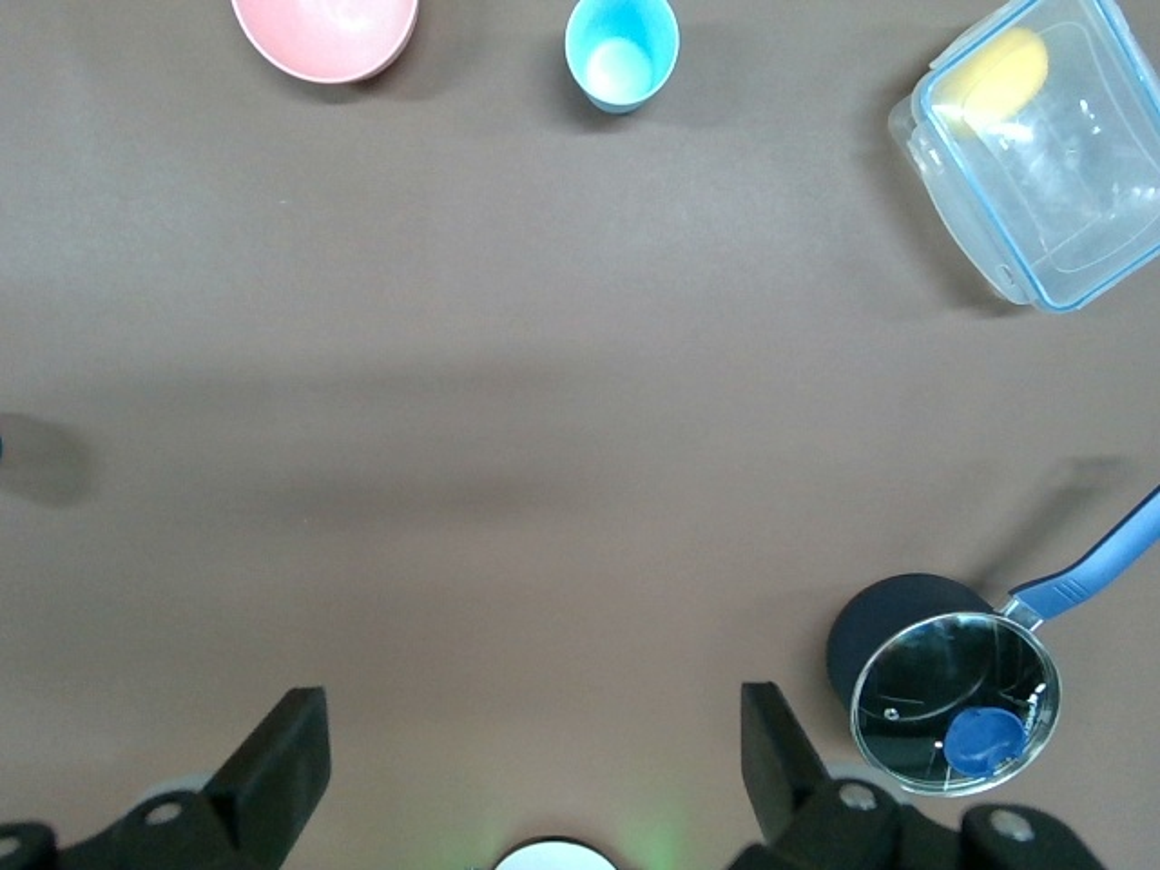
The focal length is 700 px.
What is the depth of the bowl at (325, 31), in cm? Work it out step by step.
True size ~ 11.8 cm
Edge pixels: (251, 42), (406, 42)
Apparent size = 406 - 251 = 155 px
Distance = focal length * true size / apparent size = 700 * 11.8 / 155 = 53.3 cm
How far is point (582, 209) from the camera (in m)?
0.570
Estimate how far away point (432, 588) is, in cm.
65.3
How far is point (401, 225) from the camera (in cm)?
57.7
